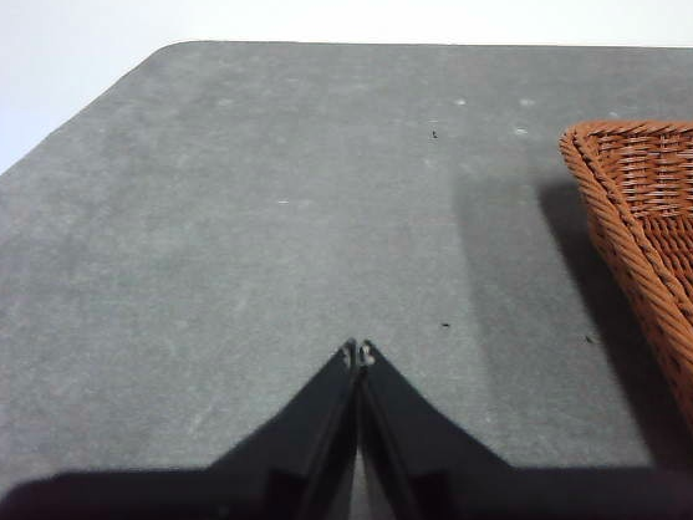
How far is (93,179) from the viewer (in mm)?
433

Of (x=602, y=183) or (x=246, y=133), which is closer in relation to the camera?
(x=602, y=183)

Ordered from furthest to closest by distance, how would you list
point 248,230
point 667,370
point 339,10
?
point 339,10 > point 248,230 > point 667,370

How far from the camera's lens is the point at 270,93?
1.888 ft

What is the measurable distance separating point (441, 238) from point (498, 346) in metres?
0.099

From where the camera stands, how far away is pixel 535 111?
0.529 metres

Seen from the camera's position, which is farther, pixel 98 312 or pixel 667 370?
pixel 98 312

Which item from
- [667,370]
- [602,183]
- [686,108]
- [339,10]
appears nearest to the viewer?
[667,370]

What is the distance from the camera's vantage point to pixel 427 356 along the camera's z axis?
283 mm

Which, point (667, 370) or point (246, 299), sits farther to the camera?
point (246, 299)

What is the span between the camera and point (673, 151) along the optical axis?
0.356 m

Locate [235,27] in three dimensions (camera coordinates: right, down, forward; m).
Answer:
(-0.139, -0.292, 0.708)

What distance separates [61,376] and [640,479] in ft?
0.913

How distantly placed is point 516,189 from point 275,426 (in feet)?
1.175

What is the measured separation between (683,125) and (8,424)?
40.8 centimetres

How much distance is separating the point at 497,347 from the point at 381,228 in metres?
0.123

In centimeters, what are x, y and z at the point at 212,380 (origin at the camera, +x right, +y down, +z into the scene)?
(-6.4, 5.7, 27.3)

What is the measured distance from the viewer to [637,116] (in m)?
0.517

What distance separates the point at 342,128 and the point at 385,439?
1.445ft

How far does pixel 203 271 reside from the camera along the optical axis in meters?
0.340

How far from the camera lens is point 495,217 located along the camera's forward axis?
38.4 cm

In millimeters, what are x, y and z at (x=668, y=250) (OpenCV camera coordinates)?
(194, -6, 338)

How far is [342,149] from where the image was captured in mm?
470
